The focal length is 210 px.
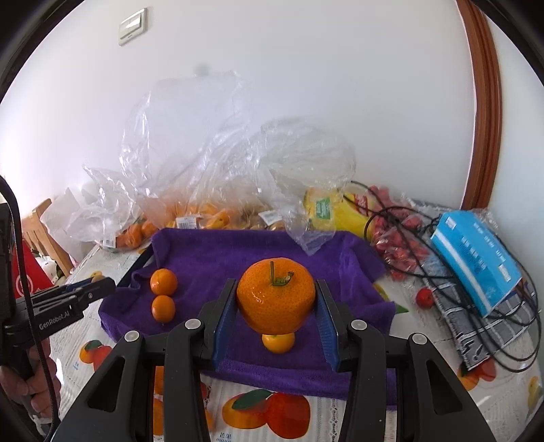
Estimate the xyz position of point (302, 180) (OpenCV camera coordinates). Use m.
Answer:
(0.034, -0.066, 0.264)

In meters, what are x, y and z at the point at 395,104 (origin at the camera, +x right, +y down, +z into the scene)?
(0.233, -0.249, 0.305)

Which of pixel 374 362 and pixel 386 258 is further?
pixel 386 258

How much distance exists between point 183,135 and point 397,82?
39.5 centimetres

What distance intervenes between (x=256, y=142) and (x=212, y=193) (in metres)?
0.167

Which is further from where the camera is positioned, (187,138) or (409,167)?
(409,167)

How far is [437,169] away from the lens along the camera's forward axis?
0.360m

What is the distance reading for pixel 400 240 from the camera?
0.265 meters

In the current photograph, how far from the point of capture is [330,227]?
0.305m

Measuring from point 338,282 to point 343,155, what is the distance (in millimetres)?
159

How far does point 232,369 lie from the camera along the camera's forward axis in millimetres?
153

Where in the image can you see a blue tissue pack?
(476, 265)

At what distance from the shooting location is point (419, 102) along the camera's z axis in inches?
11.40

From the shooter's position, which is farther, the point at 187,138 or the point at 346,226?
the point at 346,226

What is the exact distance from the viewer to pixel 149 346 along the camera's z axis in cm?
6.2

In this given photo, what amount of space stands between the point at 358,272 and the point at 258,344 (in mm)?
138

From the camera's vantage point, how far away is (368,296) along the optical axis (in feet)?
0.657

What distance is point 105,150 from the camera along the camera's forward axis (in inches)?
15.73
